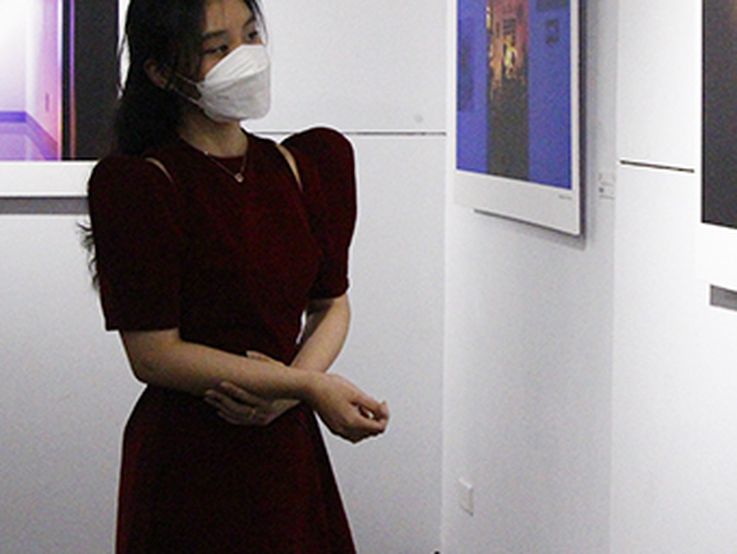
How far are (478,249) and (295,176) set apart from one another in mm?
2063

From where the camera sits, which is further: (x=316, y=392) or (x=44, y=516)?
(x=44, y=516)

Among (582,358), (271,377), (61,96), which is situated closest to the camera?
(271,377)

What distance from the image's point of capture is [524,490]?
13.7 feet

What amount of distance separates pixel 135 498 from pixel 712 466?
1.05m

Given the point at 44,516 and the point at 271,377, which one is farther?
the point at 44,516

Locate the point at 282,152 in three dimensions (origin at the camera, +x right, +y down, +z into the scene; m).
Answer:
(-0.15, -0.21, 2.56)

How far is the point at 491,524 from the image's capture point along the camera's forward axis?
449 centimetres

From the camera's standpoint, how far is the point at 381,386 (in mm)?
4995

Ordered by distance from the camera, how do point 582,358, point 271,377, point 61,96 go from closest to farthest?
point 271,377 → point 582,358 → point 61,96

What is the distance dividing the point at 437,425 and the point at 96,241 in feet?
9.35

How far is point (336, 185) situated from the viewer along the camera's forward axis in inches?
103

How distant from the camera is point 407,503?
5.07 meters

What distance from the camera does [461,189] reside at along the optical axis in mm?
4608

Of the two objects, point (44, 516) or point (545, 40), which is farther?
point (44, 516)

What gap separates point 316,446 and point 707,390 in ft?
2.43

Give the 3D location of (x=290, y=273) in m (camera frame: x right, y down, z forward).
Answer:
(-0.13, -0.01, 2.43)

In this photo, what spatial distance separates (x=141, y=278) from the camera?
2292 millimetres

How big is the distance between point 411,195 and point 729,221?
7.98 ft

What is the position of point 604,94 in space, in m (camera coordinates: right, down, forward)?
(0.55, -0.43, 3.46)

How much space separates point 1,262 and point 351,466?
133 centimetres

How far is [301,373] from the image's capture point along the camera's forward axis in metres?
2.32

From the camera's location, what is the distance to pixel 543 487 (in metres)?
3.99
